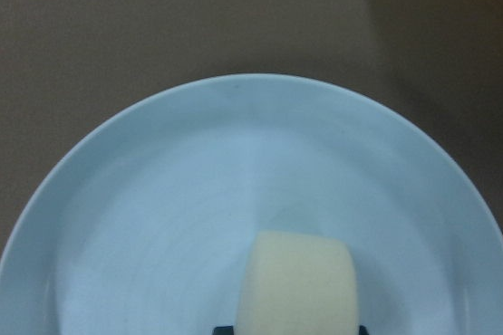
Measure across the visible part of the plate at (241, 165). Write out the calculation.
Real span: about 16.1 cm
Edge pixels: (26, 205), (487, 205)
Span in pixels = 487 - 26 = 461 px
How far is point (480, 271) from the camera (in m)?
0.154
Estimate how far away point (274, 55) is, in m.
0.174
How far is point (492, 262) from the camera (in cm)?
15.0
